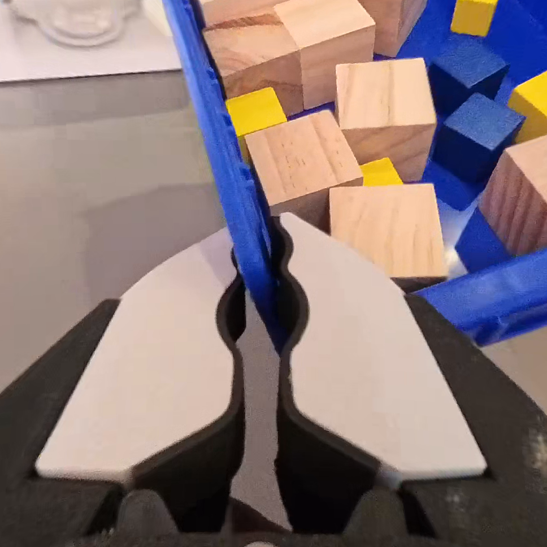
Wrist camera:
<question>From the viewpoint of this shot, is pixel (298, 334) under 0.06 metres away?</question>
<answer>no</answer>
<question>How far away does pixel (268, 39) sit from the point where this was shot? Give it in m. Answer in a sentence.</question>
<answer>From the viewpoint of this photo, pixel (268, 39) is 0.212 metres away.</answer>
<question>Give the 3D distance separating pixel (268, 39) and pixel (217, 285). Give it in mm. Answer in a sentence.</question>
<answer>The distance of pixel (268, 39) from pixel (217, 285) is about 162 millimetres.</answer>
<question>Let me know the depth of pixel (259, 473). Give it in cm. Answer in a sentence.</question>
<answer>Pixel (259, 473) sits 29.7 centimetres from the camera.</answer>
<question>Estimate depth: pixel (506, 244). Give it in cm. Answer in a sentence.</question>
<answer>Pixel (506, 244) lies at roughly 19.4 centimetres from the camera.</answer>
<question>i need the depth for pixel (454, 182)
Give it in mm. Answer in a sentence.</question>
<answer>The camera sees pixel (454, 182) at a depth of 214 millimetres.</answer>
